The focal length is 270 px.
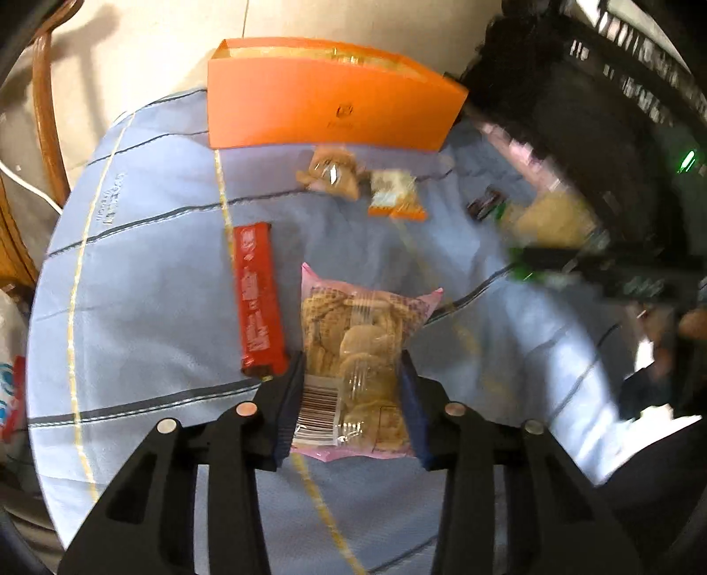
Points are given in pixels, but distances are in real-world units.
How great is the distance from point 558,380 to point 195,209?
0.39 m

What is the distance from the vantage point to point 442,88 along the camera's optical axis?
265 millimetres

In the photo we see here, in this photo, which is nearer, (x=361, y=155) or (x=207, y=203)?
(x=207, y=203)

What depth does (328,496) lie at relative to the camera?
13.0cm

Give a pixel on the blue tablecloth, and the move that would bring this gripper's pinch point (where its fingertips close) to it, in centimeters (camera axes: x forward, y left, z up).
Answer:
(155, 310), offset (2.8, 13.9, 2.2)

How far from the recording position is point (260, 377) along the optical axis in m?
0.15

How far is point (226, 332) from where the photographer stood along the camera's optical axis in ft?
0.55

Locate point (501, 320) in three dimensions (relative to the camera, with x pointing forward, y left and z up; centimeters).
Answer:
(22.8, -14.2, -2.7)

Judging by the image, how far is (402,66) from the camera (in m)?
0.38

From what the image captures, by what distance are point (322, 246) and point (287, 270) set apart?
0.04 meters

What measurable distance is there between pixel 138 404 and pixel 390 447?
0.16m

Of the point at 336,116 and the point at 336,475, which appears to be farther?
the point at 336,116

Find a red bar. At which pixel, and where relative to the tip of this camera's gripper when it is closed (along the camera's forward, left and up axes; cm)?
(259, 305), offset (3.5, 5.7, 2.6)

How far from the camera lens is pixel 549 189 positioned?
42.3 centimetres

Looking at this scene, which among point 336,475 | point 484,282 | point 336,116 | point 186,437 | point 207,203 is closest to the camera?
point 186,437

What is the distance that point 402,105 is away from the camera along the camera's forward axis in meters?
0.28

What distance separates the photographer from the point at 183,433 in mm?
63

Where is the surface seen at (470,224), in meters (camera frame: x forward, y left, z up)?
(0.290, -0.140, 0.079)

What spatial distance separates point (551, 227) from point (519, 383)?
139 millimetres
